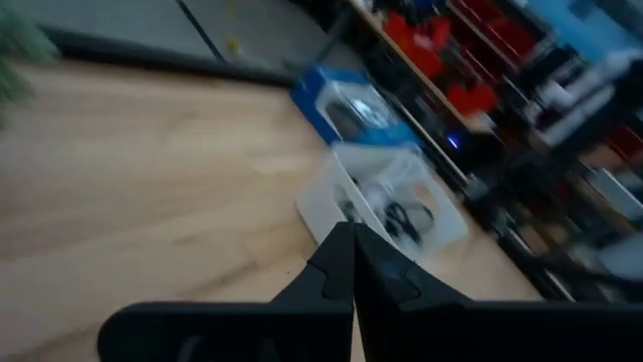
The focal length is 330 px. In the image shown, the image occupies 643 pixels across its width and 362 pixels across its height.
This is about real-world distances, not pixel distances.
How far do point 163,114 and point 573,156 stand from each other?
0.721 meters

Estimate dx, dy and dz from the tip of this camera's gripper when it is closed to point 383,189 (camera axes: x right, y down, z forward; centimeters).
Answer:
(5.9, -1.3, 27.0)

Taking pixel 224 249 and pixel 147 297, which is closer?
pixel 147 297

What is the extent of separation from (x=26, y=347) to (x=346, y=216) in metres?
0.247

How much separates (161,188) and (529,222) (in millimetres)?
3476

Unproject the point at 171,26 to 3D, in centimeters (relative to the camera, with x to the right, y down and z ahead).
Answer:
(-106.6, -110.1, 225.2)

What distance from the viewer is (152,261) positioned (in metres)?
0.229

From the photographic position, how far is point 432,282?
0.220 feet

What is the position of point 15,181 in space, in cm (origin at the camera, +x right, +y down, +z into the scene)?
(-19.8, -0.2, 20.7)

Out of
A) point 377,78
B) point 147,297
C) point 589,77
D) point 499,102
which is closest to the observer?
point 147,297

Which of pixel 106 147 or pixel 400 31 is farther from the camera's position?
pixel 400 31

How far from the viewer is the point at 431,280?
67 millimetres

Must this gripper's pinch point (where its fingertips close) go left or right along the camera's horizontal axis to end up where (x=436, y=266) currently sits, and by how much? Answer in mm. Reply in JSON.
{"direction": "right", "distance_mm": 156}

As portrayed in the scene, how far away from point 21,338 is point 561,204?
3.310 m

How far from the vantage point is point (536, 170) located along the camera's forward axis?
649 millimetres

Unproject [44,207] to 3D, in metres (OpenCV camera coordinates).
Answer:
(-0.180, 0.015, 0.208)

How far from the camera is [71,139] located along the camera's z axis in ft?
0.818

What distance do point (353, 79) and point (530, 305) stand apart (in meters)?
0.591

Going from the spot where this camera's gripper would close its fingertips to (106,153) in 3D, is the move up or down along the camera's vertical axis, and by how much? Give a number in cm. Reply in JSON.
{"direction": "up", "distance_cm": 4.4}

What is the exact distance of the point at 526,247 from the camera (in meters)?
0.748

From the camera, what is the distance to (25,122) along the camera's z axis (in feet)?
0.770

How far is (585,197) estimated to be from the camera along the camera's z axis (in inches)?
72.74

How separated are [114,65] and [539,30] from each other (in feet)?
14.511

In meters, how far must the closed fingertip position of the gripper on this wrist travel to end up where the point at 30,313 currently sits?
0.185

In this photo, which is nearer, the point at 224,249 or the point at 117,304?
the point at 117,304

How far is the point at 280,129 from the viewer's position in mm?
456

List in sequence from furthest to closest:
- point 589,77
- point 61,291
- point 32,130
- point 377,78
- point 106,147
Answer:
point 377,78
point 589,77
point 106,147
point 32,130
point 61,291
